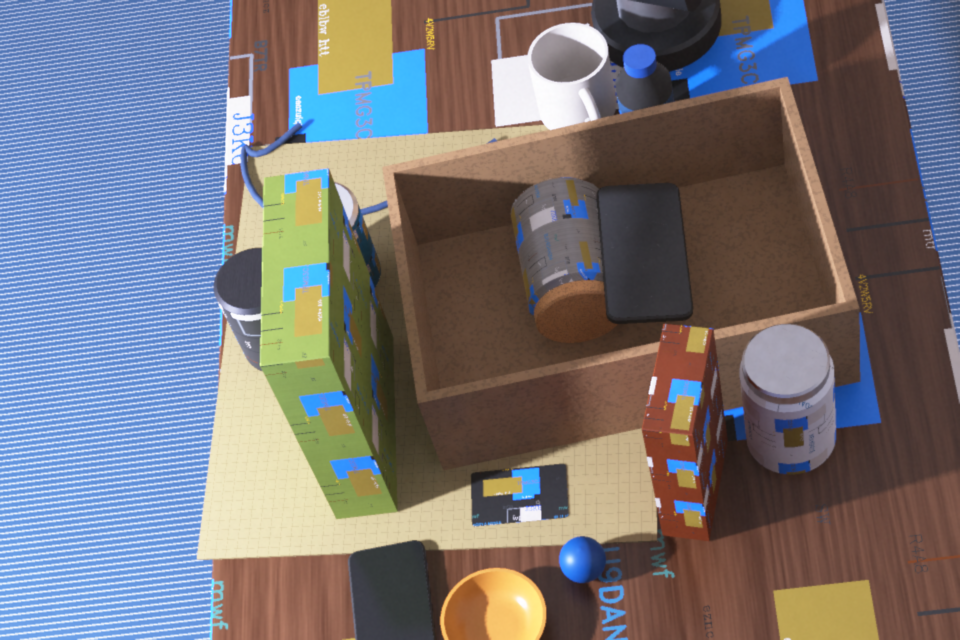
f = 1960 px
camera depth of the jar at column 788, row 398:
1.60 m
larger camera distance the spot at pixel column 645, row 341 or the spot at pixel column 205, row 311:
the spot at pixel column 205, row 311
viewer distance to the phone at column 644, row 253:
1.76 m
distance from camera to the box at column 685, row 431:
1.53 m
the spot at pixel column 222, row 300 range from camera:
1.77 m
